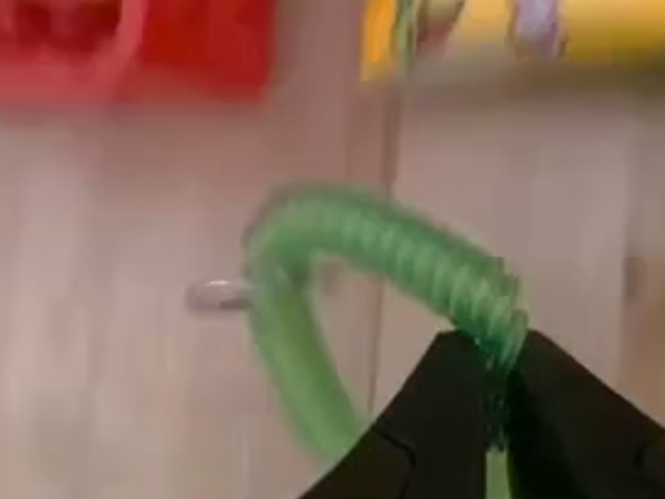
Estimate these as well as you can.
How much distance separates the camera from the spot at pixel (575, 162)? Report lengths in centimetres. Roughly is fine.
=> 14
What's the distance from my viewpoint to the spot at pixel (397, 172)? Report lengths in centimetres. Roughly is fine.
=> 16
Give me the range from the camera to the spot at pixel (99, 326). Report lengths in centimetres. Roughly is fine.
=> 18
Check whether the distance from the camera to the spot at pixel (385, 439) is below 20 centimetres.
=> yes
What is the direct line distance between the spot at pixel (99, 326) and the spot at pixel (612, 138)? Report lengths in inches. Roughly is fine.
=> 5
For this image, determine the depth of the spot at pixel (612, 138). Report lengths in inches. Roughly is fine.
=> 6
